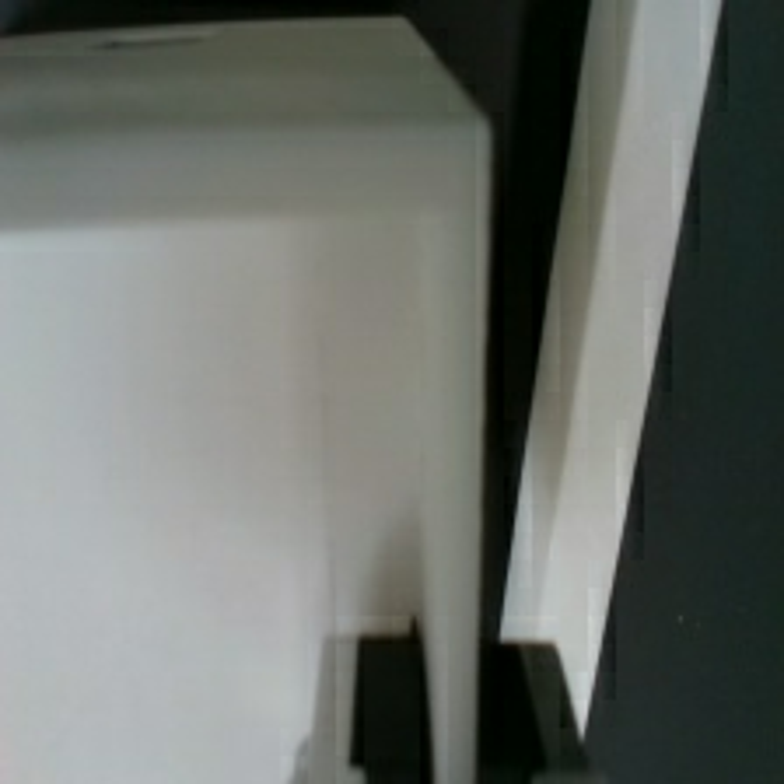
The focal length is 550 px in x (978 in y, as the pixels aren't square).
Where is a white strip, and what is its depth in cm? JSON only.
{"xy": [645, 64], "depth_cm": 13.7}
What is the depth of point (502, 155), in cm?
16.6
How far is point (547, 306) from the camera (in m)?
0.176
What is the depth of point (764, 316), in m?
0.182
